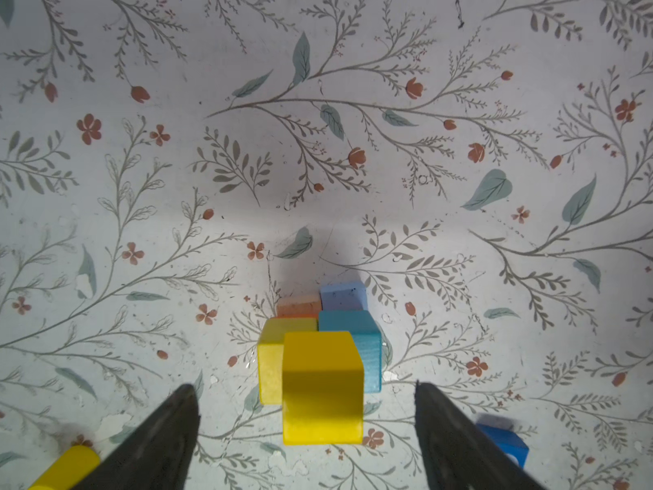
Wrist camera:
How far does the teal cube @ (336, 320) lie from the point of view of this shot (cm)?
Relative to the camera, the teal cube @ (336, 320) sits at a depth of 14.5 cm.
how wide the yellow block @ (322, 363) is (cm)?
The yellow block @ (322, 363) is roughly 2.9 cm across.
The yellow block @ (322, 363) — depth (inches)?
Measured from the camera, the yellow block @ (322, 363) is 4.0 in away.
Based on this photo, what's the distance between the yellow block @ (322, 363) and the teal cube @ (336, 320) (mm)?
The distance from the yellow block @ (322, 363) to the teal cube @ (336, 320) is 44 mm.
